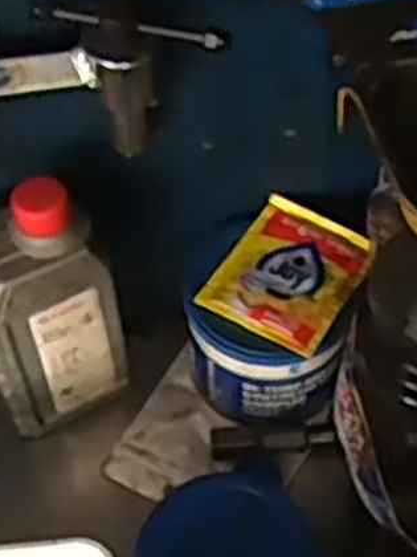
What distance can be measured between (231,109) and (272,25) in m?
0.065

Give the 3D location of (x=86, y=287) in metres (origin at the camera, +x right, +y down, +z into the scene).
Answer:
(-0.068, 0.005, 0.570)

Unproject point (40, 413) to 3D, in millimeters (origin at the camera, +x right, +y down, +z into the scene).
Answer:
(-105, 84, 633)

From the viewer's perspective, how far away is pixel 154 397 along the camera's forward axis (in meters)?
0.665

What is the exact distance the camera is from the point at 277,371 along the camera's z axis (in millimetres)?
586

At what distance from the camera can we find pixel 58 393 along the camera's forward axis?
2.056 feet

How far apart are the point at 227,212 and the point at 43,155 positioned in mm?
124

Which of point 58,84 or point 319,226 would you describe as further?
point 319,226

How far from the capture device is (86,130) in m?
0.573

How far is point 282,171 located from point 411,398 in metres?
0.207

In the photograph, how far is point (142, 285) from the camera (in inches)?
26.36

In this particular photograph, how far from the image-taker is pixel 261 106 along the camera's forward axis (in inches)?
22.72

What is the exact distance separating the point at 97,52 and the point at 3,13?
0.171ft

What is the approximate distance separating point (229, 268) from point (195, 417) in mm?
107

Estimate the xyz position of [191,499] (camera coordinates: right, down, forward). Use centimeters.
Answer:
(-1.0, 13.4, 60.9)

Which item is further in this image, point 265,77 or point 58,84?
point 265,77

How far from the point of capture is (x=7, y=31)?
50.2cm

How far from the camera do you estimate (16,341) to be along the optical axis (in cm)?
57.0

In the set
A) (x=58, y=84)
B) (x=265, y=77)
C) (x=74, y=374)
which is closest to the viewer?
(x=58, y=84)

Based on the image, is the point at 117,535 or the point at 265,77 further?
the point at 117,535

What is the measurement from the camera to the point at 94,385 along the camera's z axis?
641 mm

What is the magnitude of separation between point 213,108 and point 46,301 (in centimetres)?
14.4

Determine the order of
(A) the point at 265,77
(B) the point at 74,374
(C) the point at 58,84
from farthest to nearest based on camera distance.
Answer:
1. (B) the point at 74,374
2. (A) the point at 265,77
3. (C) the point at 58,84
